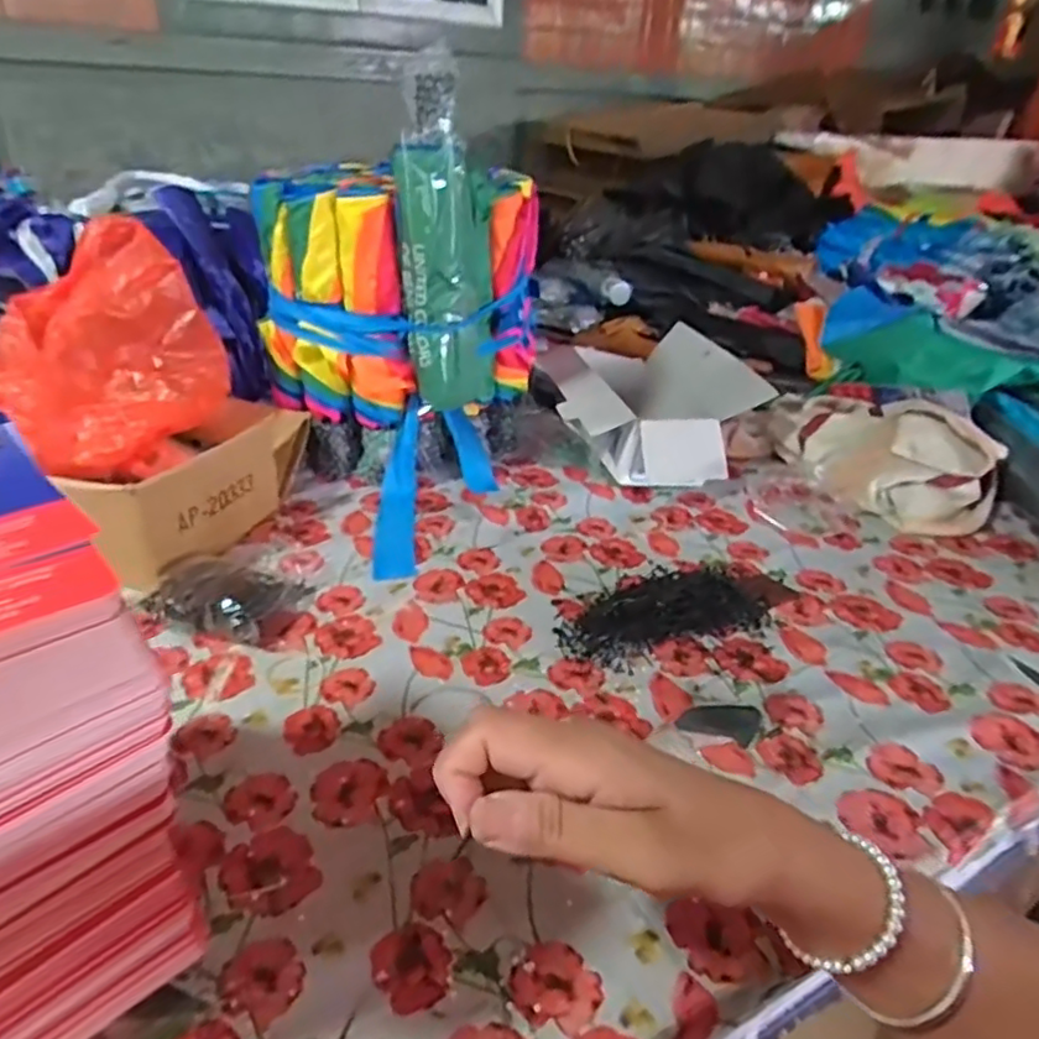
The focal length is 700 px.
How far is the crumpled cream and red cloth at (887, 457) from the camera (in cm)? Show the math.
Edge pixels: (774, 403), (993, 506)
Physical size ≈ 27.5 cm
Apparent size = sqrt((993 - 774)^2 + (506 - 403)^2) = 242 px
Depth = focal length * physical size / apparent size = 700 * 27.5 / 242 = 79.5 cm
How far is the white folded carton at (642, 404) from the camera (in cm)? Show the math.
Edge pixels: (559, 391), (777, 391)
Physical size ≈ 26.3 cm
Apparent size = 777 - 559 = 218 px
Depth = focal length * physical size / apparent size = 700 * 26.3 / 218 = 84.4 cm
